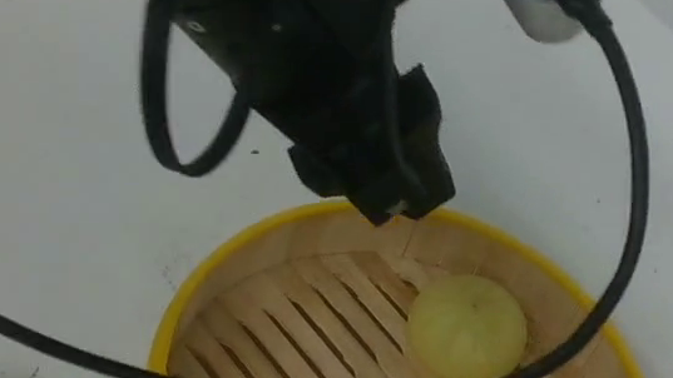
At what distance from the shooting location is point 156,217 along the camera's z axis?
0.596 m

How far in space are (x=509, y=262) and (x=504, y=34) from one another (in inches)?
10.02

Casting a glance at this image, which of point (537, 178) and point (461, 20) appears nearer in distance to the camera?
point (537, 178)

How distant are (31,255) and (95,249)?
1.21 inches

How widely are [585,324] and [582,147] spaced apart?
21.9 cm

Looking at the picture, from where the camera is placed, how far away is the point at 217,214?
605 mm

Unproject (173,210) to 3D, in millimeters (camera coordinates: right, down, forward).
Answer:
(-85, 12, 601)

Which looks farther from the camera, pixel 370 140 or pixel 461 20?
pixel 461 20

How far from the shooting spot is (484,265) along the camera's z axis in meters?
0.553

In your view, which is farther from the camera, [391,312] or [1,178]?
[1,178]

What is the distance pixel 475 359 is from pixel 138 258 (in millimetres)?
182

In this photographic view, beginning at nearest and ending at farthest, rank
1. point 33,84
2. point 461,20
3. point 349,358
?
point 349,358
point 33,84
point 461,20

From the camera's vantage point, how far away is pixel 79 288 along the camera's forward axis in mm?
556

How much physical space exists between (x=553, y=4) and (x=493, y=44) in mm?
416

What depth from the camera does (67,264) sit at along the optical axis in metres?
0.564

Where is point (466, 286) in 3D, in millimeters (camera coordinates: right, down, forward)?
(61, 45, 527)

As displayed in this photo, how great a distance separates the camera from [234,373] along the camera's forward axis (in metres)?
0.508

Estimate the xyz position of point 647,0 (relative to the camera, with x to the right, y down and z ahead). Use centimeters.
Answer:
(22.1, -13.3, 82.0)

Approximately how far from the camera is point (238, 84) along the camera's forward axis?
0.367 metres

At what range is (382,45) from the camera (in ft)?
1.231

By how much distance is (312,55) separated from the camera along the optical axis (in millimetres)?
358

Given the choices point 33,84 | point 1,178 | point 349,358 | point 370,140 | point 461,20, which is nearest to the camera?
point 370,140

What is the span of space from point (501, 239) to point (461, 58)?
8.58 inches
